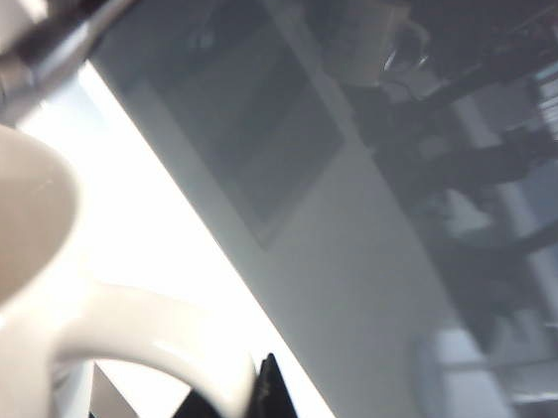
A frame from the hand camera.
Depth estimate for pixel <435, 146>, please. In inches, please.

11.6

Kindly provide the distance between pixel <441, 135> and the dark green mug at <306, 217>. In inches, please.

No dark green mug in this image.

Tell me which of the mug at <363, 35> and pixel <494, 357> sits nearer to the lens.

mug at <363, 35>

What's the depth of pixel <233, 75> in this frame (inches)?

12.4

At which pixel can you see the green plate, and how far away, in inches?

No green plate in view.

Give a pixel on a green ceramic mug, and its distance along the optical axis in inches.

Not found.

